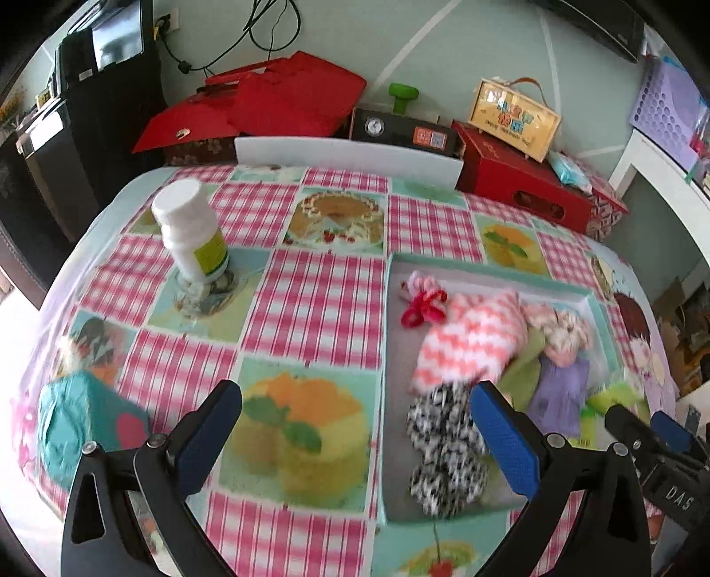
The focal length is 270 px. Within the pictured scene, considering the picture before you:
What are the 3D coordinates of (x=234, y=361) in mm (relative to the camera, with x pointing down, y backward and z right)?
(48, -214, -102)

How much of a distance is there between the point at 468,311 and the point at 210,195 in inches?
14.36

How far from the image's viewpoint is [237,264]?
0.28 m

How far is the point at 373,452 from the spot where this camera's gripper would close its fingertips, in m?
0.10

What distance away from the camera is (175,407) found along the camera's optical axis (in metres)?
0.18

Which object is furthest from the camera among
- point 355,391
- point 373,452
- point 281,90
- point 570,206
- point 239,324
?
point 570,206

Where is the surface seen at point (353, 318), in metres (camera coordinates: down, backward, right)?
(0.011, -0.248, 0.000)

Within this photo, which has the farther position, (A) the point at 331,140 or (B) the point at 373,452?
(A) the point at 331,140

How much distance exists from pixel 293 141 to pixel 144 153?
1.448ft

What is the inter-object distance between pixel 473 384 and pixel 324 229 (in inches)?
9.10

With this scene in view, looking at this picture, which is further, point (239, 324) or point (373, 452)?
point (239, 324)

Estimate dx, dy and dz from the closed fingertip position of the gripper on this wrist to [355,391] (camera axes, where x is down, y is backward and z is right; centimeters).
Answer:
(3.4, -8.0, 0.1)

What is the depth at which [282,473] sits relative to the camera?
0.556 ft

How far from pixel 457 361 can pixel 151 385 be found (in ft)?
0.86

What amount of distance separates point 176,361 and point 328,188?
0.29 meters

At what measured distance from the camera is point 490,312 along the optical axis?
19.5 cm

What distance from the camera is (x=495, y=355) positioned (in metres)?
0.16

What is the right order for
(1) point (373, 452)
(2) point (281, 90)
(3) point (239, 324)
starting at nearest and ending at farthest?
(1) point (373, 452) < (3) point (239, 324) < (2) point (281, 90)

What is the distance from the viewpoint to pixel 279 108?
0.35m

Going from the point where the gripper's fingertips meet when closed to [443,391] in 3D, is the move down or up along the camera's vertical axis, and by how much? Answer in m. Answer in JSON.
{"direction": "down", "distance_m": 0.025}

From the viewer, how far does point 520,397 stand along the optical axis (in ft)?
0.66

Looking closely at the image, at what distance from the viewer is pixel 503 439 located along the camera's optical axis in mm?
75

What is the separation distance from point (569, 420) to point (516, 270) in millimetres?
205

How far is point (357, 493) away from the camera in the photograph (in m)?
0.17

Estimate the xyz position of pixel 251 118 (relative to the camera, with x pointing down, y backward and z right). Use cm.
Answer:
(-32.7, -37.1, -18.0)

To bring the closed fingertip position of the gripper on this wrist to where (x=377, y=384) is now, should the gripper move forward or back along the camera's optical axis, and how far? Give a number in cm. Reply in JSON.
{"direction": "forward", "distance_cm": 8.5}

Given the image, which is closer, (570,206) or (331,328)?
(331,328)
